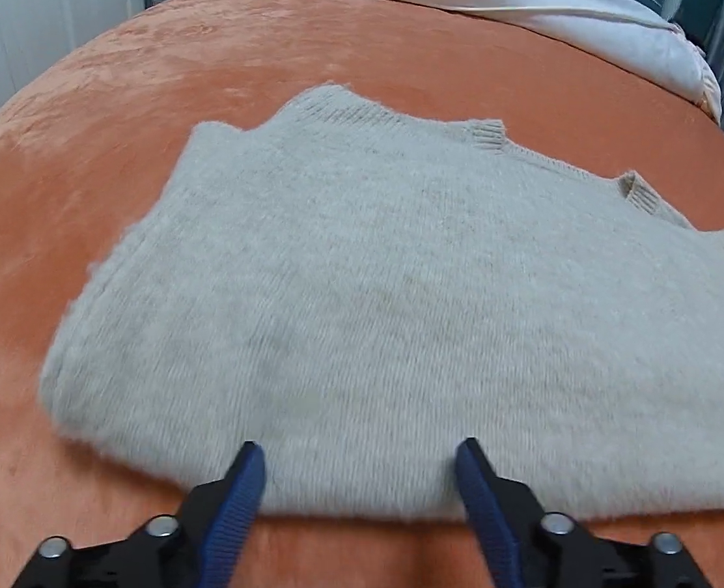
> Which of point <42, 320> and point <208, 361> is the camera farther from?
point <42, 320>
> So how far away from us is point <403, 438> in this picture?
about 13.1 centimetres
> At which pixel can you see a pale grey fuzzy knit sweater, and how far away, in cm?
<412, 323>, 16.0 centimetres
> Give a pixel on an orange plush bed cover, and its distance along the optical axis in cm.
<33, 243>, 18.4 centimetres
